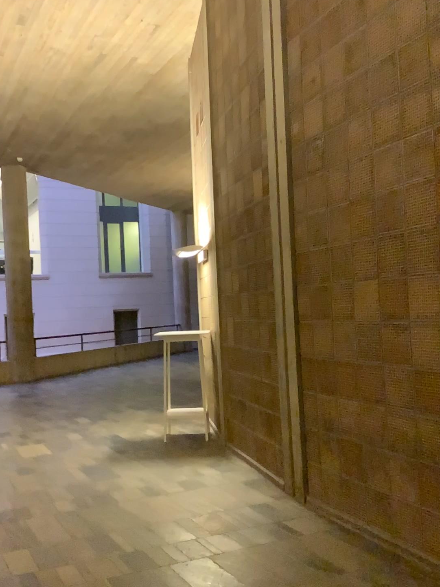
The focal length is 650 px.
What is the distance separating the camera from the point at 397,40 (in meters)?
3.61

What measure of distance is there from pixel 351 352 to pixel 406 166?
1.22 meters

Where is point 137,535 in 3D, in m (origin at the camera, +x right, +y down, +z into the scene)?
(-0.52, 1.52, 4.08)

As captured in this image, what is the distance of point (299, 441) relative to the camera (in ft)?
15.7

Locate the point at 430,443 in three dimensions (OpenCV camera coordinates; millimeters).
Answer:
(1118, 799, 3478)

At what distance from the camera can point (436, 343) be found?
3.42m

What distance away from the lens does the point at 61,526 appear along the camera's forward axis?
4275 millimetres

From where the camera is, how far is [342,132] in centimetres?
415

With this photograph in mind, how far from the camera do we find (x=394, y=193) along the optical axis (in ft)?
12.1

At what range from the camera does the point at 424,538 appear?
3524 millimetres

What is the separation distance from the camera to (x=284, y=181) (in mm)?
4926

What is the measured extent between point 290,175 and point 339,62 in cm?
95

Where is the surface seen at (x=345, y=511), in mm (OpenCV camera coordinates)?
(808, 1403, 4213)

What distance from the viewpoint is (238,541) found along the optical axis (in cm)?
394

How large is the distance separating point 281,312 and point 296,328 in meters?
0.23

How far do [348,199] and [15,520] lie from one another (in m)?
3.10
